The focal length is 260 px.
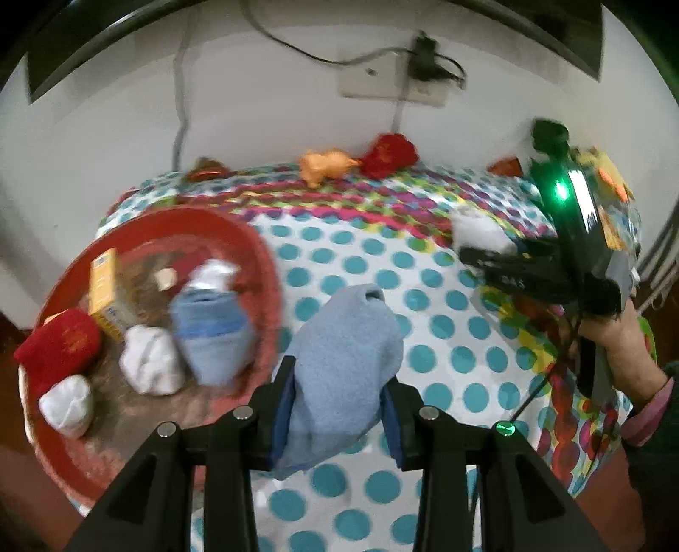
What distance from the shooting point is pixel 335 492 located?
0.133 meters

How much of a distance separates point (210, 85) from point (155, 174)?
0.641 feet

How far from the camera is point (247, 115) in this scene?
318 millimetres

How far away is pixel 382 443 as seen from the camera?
6.07 inches

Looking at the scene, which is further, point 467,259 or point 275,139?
point 275,139

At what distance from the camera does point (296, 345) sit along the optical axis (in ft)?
0.354

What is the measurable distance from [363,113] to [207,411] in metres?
0.429

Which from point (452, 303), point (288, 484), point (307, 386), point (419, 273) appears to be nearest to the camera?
point (307, 386)

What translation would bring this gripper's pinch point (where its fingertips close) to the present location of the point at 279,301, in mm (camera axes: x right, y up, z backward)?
(-39, 29, -49)

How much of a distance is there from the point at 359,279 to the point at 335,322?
0.466 feet

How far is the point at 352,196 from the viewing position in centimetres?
32.9

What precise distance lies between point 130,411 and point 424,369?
247 mm

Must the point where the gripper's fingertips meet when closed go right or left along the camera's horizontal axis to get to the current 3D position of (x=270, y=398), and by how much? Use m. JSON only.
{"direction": "left", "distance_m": 0.022}

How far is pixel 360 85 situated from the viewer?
294 millimetres

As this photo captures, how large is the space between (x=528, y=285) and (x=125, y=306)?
1.112 feet

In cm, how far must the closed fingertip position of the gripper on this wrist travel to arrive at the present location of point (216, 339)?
7.0

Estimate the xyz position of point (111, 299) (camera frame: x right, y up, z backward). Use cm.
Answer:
(-19.0, -0.5, -16.1)

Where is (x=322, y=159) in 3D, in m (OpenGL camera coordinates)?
(-0.018, 0.180, -0.317)

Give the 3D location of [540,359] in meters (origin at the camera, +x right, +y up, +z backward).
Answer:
(0.189, -0.061, -0.181)

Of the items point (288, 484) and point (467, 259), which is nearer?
point (288, 484)

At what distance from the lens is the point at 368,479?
138 mm

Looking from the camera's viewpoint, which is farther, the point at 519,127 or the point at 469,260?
the point at 519,127

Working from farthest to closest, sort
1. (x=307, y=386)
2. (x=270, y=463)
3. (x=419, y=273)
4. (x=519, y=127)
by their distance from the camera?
(x=519, y=127)
(x=419, y=273)
(x=307, y=386)
(x=270, y=463)

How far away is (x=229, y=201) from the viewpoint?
1.067ft

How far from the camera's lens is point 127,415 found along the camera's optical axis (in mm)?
149

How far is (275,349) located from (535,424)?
0.670 feet

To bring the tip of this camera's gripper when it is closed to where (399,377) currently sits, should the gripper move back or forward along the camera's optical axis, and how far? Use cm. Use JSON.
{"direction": "forward", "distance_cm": 5.3}
